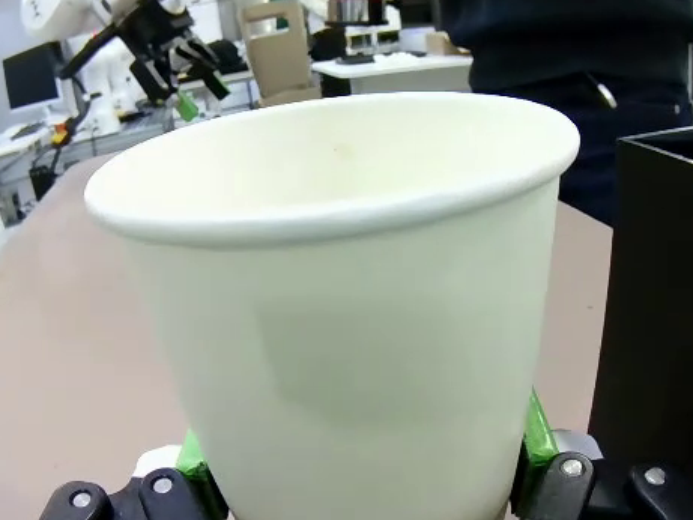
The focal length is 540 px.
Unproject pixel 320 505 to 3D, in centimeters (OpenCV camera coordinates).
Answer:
(-0.4, 4.2, 8.8)

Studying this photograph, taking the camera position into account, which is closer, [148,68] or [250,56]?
[148,68]

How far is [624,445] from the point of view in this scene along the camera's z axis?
184 millimetres

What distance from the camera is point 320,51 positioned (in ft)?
13.70

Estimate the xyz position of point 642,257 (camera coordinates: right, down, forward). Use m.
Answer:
(0.092, -0.001, 0.155)

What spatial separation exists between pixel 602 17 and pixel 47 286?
59.9 centimetres

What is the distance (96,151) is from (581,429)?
89.97 inches

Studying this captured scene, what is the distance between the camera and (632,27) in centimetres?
47.1

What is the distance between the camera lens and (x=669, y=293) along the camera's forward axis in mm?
146

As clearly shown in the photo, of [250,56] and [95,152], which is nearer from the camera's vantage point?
[250,56]

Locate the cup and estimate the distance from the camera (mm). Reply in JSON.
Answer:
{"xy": [338, 317], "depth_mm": 68}

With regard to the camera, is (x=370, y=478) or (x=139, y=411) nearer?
(x=370, y=478)

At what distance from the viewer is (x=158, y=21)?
623 mm

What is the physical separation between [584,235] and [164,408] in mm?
333

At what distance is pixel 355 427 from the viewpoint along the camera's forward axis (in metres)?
0.08

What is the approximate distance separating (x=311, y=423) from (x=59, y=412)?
0.28 metres

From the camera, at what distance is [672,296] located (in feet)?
0.48

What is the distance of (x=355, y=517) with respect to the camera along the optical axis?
0.294 ft
